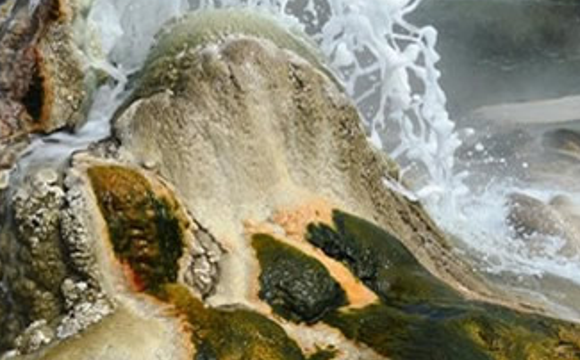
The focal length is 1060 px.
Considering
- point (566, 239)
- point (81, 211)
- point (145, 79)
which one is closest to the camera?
point (81, 211)

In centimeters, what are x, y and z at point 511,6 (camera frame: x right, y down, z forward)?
(430, -338, 2057)

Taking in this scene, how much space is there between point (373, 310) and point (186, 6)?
71.1 inches

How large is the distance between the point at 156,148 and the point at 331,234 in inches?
23.6

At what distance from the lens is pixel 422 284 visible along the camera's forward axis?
3.21 metres

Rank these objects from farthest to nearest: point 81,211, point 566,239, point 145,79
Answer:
point 566,239, point 145,79, point 81,211

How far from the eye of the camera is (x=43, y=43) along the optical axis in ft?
12.6

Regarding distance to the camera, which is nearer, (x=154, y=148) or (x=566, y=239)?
(x=154, y=148)

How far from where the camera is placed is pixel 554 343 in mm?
2795

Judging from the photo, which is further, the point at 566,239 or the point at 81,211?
the point at 566,239

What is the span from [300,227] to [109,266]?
67cm

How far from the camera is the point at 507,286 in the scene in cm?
429

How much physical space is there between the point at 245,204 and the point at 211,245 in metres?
0.27

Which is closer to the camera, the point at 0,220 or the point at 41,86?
the point at 0,220

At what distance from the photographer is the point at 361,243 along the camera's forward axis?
329 cm

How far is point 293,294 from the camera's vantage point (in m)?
2.96

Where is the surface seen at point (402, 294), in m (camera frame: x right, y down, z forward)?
(0.33, 0.34, 3.14)

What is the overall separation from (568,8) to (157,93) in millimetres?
17255

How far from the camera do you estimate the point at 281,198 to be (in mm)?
3370

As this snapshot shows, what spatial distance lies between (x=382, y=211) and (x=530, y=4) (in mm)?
17573

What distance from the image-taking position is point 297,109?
3.56 m

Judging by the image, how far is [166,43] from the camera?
3651mm

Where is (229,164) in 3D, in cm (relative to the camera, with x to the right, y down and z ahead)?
(-19, -5, 334)
